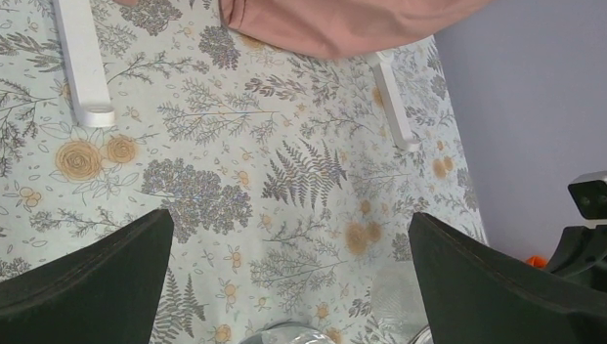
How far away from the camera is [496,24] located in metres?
0.90

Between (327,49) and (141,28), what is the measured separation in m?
0.26

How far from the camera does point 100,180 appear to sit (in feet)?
1.29

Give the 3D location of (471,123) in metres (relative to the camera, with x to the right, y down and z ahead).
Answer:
(0.376, -0.109, 0.942)

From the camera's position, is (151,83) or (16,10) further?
(151,83)

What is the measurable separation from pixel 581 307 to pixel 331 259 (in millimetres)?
499

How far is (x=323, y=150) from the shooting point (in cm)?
60.2

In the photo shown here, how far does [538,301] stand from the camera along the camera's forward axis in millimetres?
73

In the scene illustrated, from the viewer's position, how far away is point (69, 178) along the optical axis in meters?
0.38

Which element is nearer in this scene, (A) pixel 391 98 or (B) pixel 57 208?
(B) pixel 57 208

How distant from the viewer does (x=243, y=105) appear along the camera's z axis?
0.53 metres

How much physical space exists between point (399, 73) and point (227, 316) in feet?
1.82

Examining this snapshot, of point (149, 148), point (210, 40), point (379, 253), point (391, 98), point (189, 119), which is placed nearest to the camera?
point (149, 148)

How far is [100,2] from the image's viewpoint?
0.44 meters

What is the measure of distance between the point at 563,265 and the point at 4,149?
497 mm

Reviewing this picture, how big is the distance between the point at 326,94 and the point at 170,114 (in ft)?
0.87

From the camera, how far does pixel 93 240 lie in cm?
37.6

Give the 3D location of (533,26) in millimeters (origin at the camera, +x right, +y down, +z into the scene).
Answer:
(465, -294, 846)

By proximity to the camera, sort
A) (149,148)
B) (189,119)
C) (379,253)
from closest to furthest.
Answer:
(149,148), (189,119), (379,253)

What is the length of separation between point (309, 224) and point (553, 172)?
55.4 cm

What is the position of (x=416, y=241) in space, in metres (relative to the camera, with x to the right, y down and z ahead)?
(0.038, 0.023, 0.141)

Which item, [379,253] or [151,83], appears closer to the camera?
[151,83]

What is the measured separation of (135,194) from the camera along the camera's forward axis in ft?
1.35
